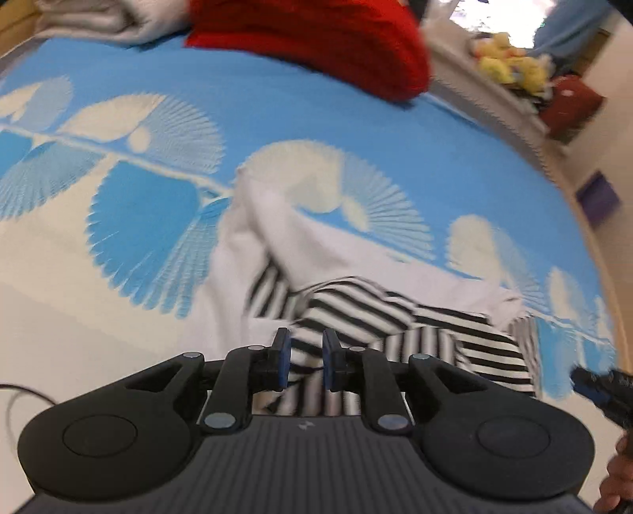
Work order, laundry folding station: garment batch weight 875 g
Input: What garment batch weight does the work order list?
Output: The work order lists a garment batch weight of 875 g.
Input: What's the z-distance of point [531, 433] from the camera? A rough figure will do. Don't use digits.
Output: forty-five millimetres
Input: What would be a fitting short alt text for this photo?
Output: Gripper above clothes on a bed
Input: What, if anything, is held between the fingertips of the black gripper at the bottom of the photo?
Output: The gripper doesn't appear to be holding anything, as there is a gap between its fingertips.
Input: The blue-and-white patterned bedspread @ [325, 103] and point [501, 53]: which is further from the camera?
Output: point [501, 53]
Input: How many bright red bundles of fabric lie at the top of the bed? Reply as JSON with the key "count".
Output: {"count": 1}
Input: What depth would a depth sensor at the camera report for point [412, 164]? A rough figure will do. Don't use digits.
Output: four hundred ninety-eight millimetres
